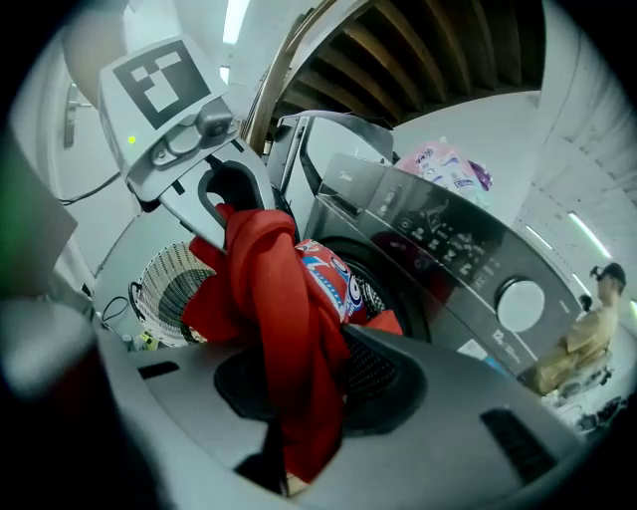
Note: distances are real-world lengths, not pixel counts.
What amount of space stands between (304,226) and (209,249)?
618mm

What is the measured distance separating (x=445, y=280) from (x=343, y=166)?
31.7cm

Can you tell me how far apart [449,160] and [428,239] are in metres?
0.310

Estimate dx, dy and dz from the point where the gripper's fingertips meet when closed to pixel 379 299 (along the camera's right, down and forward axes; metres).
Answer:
(0.114, 0.034, 0.159)

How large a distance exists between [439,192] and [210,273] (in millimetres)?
808

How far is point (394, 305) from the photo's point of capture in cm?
24.0

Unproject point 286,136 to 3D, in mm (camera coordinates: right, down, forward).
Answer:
(-199, -632, 687)

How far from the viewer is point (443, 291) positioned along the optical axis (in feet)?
0.573

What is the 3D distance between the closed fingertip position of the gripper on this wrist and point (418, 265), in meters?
0.183

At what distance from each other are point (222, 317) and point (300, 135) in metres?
0.807

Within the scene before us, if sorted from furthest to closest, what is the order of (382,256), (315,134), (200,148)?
(315,134) > (382,256) > (200,148)

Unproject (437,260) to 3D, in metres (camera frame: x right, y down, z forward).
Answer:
(0.161, 0.011, 0.181)

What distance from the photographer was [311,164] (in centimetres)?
62.2

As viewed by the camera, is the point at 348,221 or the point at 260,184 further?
the point at 348,221

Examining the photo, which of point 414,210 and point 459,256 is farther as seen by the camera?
point 414,210

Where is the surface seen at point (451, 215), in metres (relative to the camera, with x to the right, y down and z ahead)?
(0.175, -0.051, 0.164)

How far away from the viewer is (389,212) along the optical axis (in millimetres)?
239

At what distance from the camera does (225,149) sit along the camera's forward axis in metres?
0.104

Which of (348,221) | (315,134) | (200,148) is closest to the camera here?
(200,148)

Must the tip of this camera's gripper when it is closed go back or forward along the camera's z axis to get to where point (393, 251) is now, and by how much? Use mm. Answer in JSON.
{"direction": "forward", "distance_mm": 129}

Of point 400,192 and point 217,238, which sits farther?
point 400,192

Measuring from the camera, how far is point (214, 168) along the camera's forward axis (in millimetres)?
105

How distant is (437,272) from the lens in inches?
7.14

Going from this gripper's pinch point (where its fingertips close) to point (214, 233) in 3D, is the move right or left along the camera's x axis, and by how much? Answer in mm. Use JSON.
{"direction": "left", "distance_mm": 82}

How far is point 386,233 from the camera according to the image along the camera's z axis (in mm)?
245

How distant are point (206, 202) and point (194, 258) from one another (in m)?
0.634

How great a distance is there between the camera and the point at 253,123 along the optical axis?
107.9 cm
